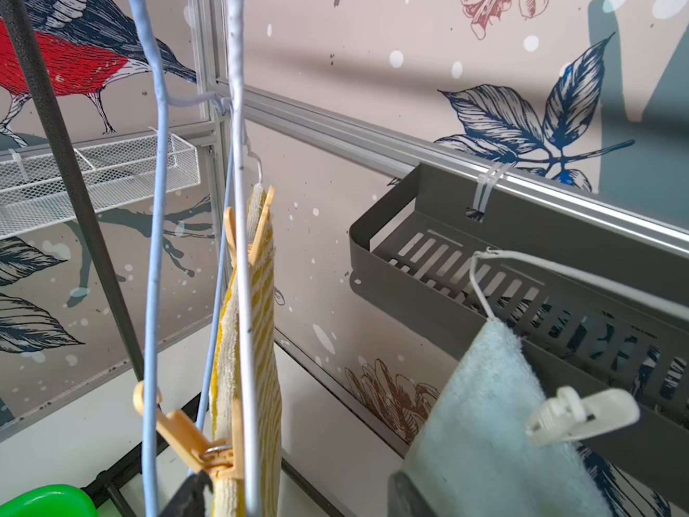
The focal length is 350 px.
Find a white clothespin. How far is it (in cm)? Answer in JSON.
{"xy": [567, 418], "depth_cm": 14.9}
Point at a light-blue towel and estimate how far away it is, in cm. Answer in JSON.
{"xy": [519, 505], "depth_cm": 19.1}
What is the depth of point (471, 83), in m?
0.341
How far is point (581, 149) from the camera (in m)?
0.301
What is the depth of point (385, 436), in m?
0.597
